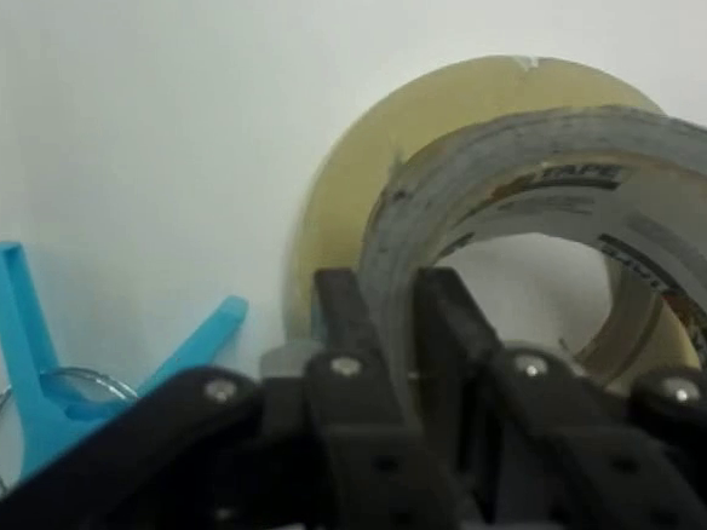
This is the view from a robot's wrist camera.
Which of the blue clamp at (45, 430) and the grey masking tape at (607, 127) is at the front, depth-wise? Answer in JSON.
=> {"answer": "grey masking tape"}
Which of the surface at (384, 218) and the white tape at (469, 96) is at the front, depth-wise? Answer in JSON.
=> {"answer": "surface at (384, 218)"}
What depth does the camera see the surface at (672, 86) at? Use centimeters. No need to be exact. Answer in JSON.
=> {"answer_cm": 27}
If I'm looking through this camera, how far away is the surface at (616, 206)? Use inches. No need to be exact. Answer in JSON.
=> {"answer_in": 8}
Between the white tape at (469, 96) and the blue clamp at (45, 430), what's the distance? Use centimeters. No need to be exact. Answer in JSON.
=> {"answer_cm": 15}
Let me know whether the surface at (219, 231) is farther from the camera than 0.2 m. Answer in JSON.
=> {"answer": true}
